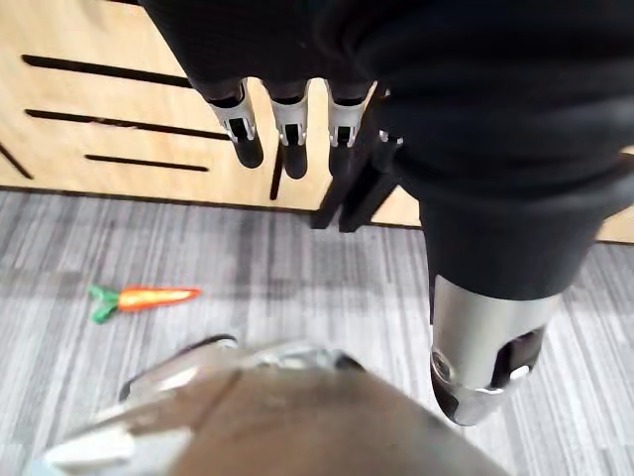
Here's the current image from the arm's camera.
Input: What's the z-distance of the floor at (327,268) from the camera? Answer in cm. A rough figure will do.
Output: 71 cm
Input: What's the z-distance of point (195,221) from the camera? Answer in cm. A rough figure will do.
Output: 68 cm
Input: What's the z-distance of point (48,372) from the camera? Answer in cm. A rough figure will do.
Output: 51 cm
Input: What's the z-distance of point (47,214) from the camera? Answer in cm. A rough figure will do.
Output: 62 cm
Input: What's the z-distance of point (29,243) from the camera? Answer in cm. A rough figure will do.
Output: 59 cm
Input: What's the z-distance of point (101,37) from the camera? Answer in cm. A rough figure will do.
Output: 32 cm
